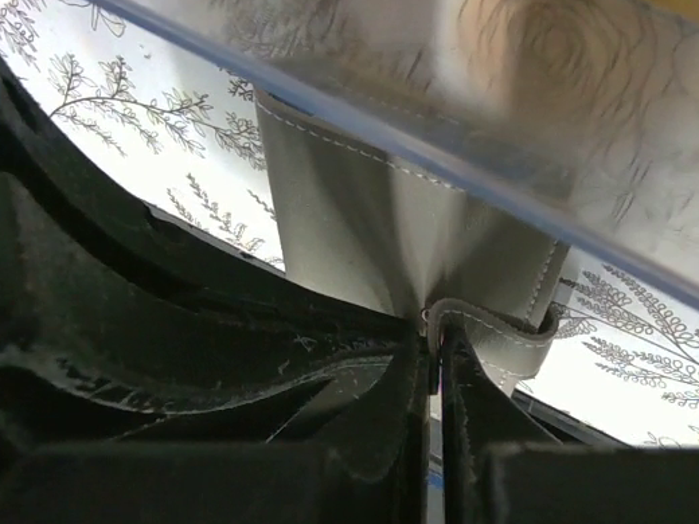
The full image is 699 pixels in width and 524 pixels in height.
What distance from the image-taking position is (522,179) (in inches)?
4.83

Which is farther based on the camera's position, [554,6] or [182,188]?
[182,188]

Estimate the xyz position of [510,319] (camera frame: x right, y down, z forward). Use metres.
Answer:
(0.040, 0.014, 0.141)

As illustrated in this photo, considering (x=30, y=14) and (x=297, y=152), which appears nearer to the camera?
(x=297, y=152)

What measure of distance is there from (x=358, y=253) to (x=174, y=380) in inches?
3.05

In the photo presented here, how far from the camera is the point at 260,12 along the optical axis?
13.9 centimetres

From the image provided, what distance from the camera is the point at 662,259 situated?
0.11m

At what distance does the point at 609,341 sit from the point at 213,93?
0.13 metres

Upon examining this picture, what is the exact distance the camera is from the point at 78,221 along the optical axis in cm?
8.6

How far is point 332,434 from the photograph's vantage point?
8.3 centimetres

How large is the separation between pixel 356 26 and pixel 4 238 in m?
0.08

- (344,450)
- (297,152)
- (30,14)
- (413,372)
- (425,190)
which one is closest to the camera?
(344,450)

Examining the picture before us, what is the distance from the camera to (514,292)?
0.14 metres

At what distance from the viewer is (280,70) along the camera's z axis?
0.476 feet

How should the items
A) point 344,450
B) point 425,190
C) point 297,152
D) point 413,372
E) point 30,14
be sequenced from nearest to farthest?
1. point 344,450
2. point 413,372
3. point 425,190
4. point 297,152
5. point 30,14

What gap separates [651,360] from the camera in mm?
134

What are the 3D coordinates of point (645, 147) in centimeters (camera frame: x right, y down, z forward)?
(5.5, -2.1, 10.1)

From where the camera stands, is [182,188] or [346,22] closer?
[346,22]

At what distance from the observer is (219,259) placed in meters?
0.12

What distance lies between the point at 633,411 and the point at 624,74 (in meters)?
0.10

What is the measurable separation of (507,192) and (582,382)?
6.6 centimetres

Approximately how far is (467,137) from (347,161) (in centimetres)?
3.6

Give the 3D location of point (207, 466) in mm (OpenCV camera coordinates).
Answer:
(-8, 12, 35)
